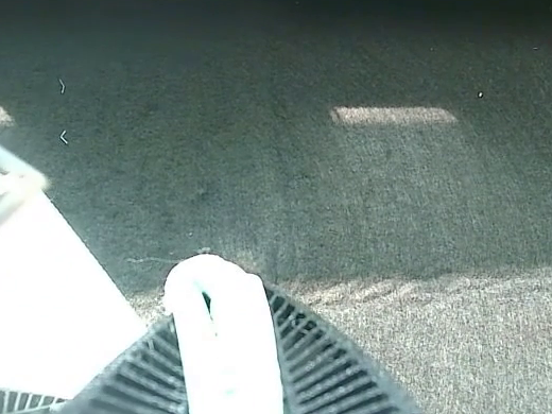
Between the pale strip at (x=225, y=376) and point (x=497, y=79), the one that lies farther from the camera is point (x=497, y=79).
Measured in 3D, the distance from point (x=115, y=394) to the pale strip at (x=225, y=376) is 2 cm.
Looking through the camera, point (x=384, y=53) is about 34 cm away.
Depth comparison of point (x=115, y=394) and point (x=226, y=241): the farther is point (x=226, y=241).
